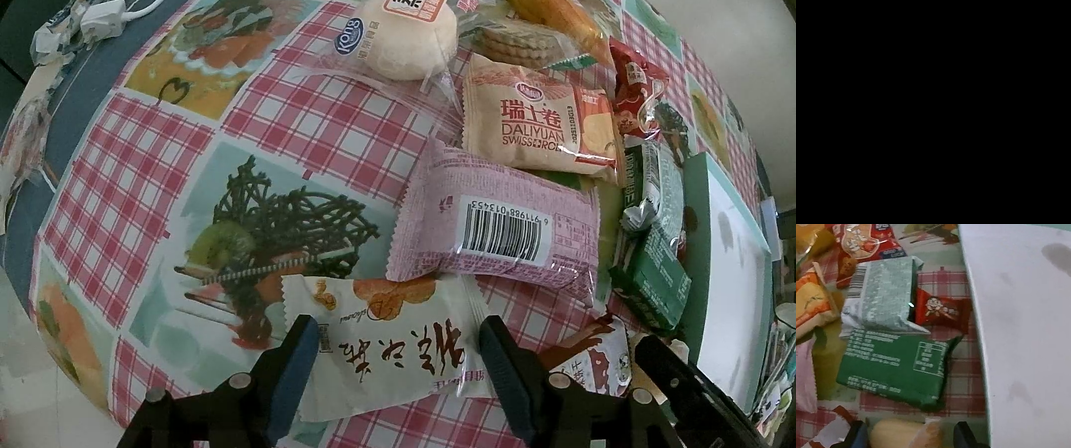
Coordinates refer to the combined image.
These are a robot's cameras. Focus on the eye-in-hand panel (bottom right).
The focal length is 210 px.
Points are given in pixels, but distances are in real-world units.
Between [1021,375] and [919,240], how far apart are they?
6.21 inches

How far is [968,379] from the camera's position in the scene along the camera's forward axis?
0.464 ft

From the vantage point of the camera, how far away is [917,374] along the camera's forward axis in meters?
0.122

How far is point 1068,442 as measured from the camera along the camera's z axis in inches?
4.44

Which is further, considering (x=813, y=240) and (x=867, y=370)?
(x=813, y=240)

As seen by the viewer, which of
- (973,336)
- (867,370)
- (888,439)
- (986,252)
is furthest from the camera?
(986,252)

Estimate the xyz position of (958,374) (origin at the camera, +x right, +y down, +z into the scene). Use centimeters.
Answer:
(1.8, 2.7, 14.3)

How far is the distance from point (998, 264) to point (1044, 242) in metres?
0.072

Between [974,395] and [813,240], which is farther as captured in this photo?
[813,240]

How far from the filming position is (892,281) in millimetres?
147

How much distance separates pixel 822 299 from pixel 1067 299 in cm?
21.1

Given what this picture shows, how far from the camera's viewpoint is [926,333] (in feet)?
0.470

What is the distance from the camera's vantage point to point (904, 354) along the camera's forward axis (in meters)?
0.127

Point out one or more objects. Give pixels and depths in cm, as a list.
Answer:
- pale green packet (885, 295): 14.2 cm
- small jelly cup (906, 445): 9.2 cm
- dark green packet (896, 369): 12.4 cm
- red candy (939, 310): 14.6 cm

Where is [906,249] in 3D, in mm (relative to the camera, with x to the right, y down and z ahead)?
(-25, -89, 195)

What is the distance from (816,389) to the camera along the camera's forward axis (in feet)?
0.488

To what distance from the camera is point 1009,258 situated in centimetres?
17.5

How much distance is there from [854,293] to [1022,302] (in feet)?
0.432
